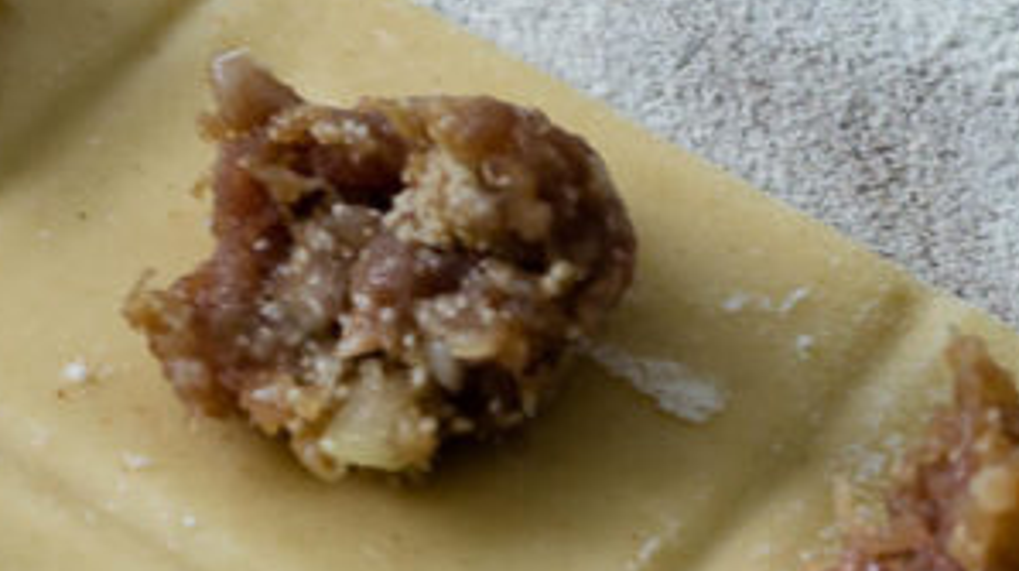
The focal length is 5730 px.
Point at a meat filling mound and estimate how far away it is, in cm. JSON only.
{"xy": [384, 271], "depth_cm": 28.8}
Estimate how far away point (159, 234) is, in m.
0.300
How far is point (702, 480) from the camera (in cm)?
29.0
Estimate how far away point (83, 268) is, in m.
0.299
